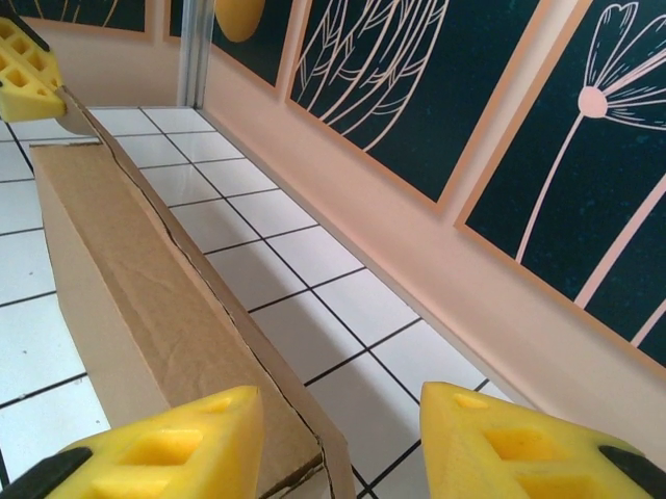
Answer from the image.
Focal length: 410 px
Tell me how far into the scene point (x=568, y=107) sits, measured from the camera. Give it in centimeters. Round it.
about 37 cm

Tell me how far into the scene point (x=385, y=306) sits, measured from the camera. Give it in centimeters. Round it.
about 50 cm

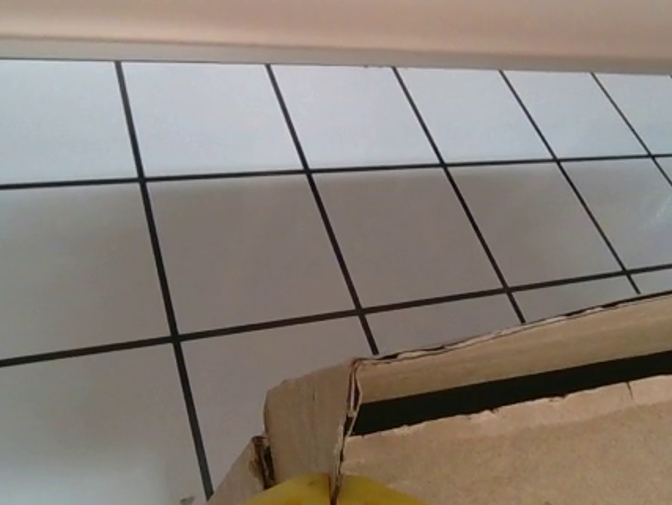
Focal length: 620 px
Tell me how far into the scene point (x=167, y=274) sits, measured from the camera. Give it in centimeters. Round it.
about 32 cm

Tell me how far into the scene point (x=416, y=331) sits, measured from the camera. Give it in centimeters. Round it.
about 34 cm

